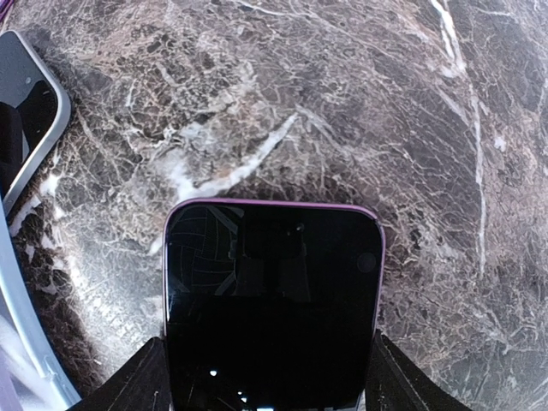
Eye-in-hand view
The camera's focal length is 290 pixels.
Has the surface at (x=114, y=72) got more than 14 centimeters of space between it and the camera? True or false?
false
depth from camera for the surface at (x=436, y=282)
10.3 centimeters
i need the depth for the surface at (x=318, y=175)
10.0 centimeters
